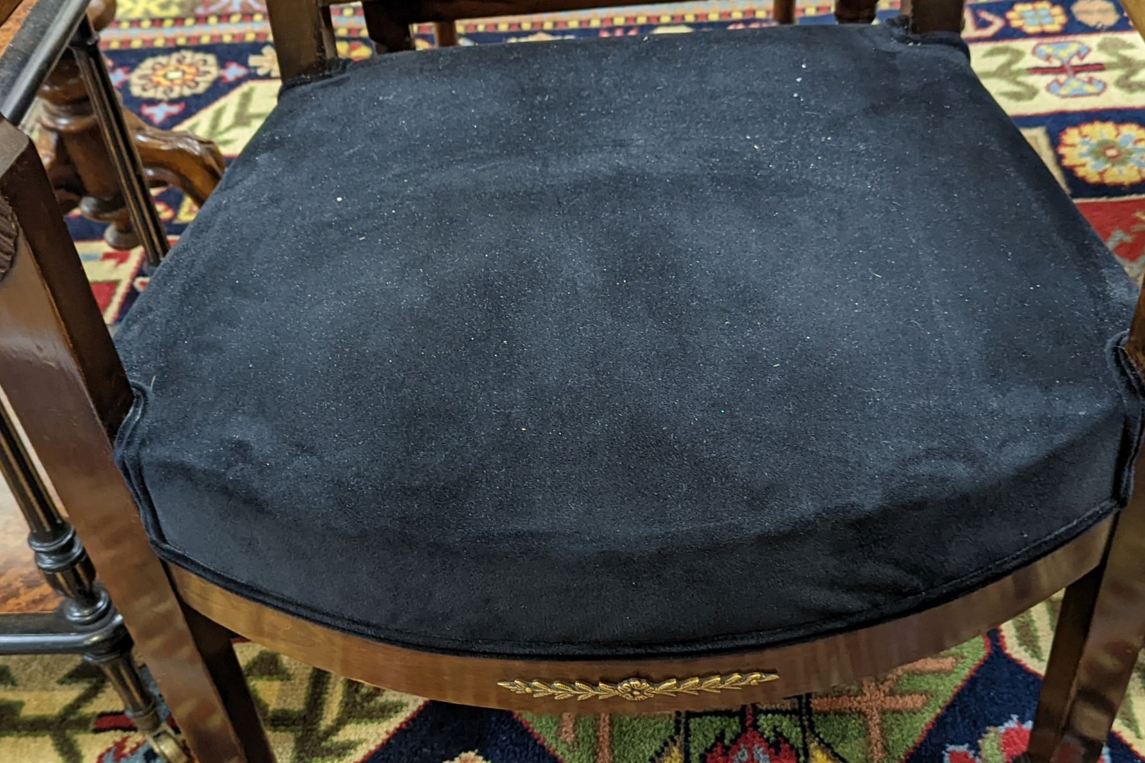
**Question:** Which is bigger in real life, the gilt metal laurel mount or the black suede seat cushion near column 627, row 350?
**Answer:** The black suede seat cushion.

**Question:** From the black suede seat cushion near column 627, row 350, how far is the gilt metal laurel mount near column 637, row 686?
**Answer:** 17.2 cm.

